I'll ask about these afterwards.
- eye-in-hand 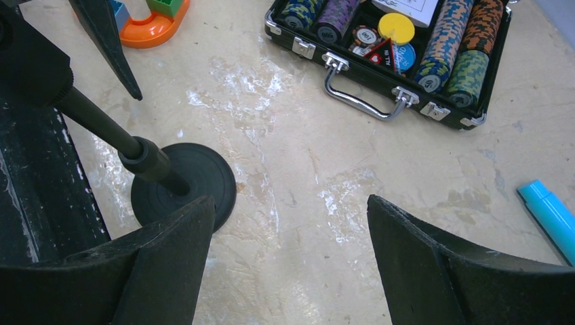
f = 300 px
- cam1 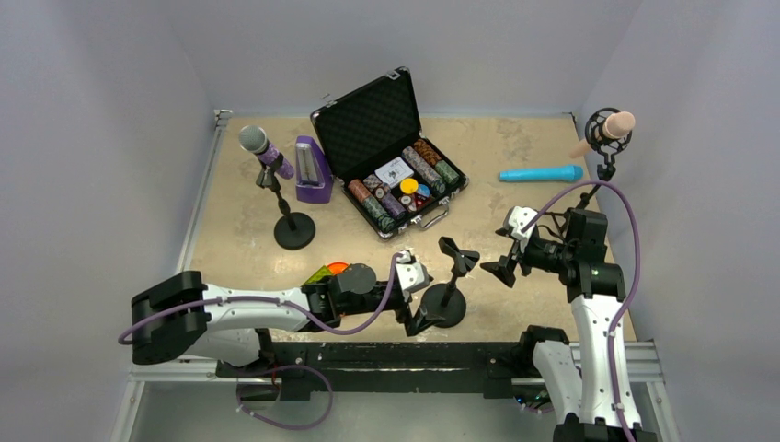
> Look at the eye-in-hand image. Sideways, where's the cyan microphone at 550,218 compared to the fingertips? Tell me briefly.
Best guess: 0.312m to the right.
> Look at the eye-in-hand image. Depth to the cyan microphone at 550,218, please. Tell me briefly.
Depth: 0.349m.
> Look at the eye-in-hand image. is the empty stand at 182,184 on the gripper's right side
no
